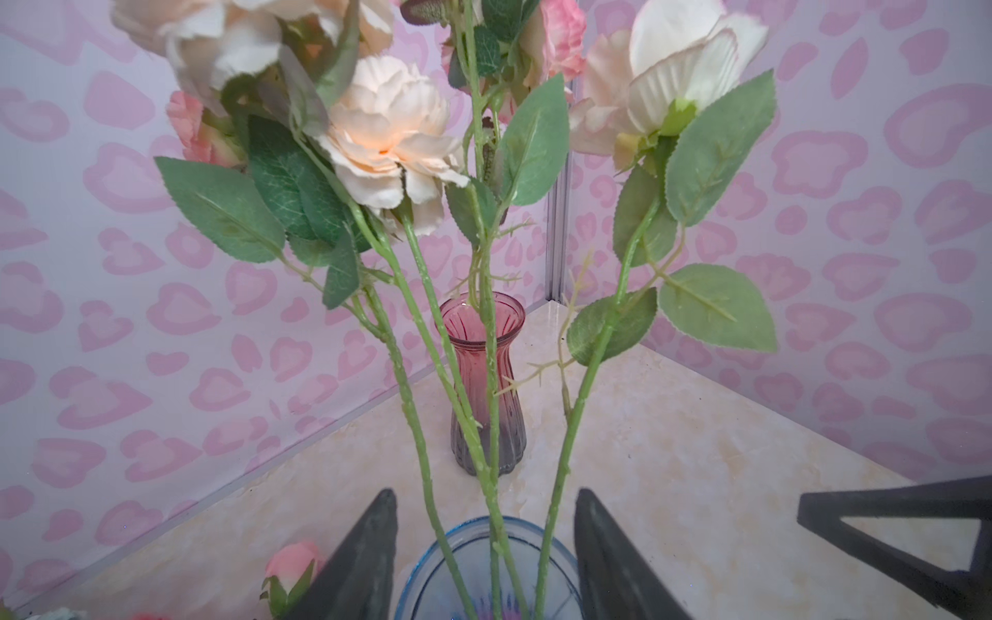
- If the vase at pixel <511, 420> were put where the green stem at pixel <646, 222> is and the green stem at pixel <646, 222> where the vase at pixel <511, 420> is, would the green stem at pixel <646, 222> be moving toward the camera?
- No.
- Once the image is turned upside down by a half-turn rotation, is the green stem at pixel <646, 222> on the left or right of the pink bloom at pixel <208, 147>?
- Left.
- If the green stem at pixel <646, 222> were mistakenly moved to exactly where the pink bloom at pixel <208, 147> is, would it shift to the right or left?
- Left.
